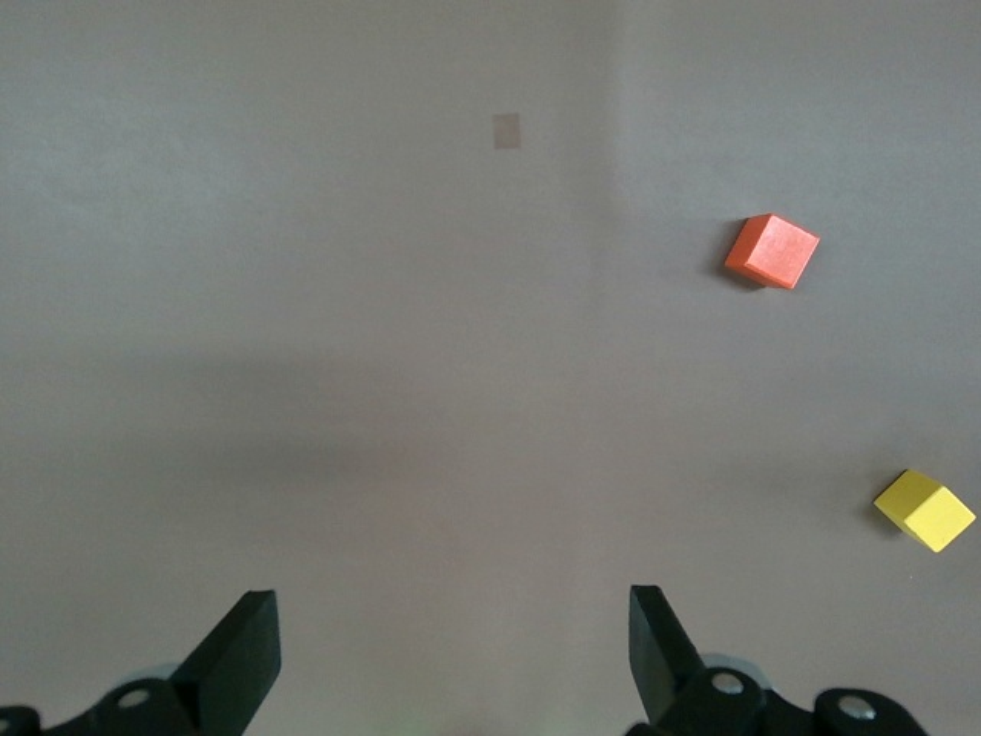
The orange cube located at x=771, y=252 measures 5.9 centimetres across.
